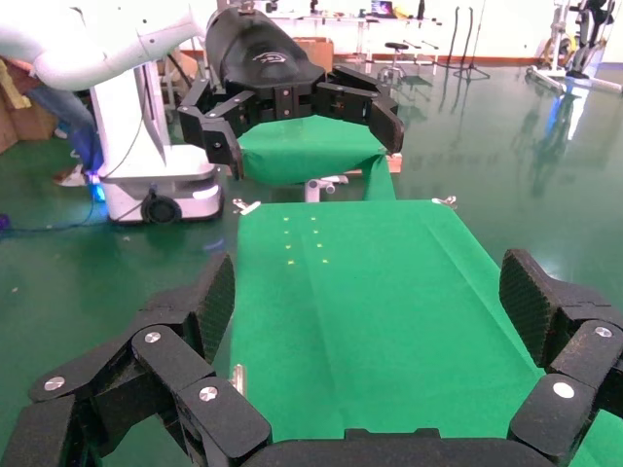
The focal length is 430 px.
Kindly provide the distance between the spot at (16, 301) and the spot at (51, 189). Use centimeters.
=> 97.2 cm
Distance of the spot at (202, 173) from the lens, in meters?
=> 1.890 m
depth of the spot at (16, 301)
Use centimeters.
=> 160.6 cm
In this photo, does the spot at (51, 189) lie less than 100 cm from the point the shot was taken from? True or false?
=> false
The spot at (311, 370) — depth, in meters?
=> 0.663 m
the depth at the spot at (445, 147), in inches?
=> 113.0 in
